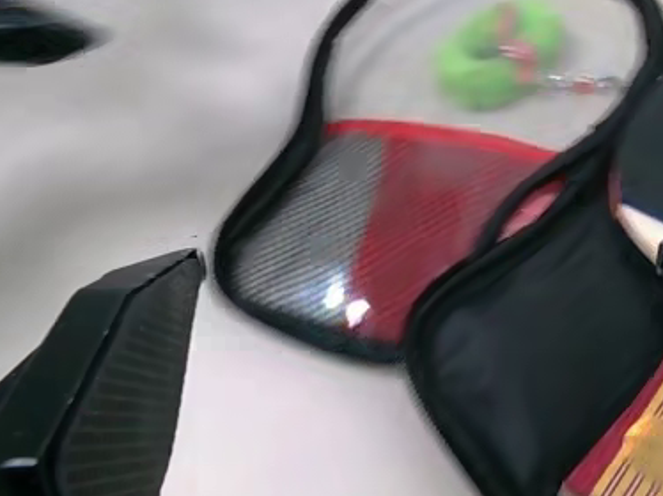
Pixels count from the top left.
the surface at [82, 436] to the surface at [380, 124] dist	29.5 cm
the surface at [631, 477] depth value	19.7 cm
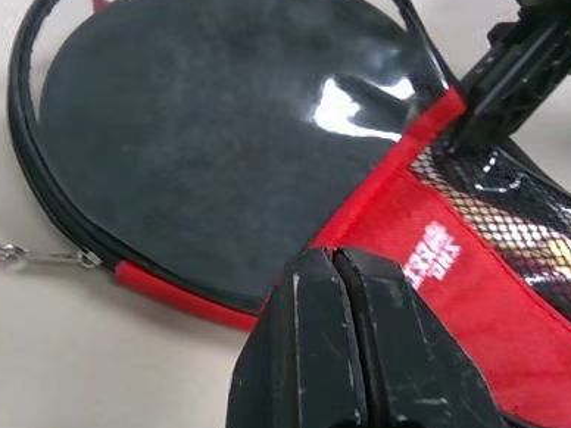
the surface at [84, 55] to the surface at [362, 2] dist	13.2 cm
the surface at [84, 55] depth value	25.0 cm
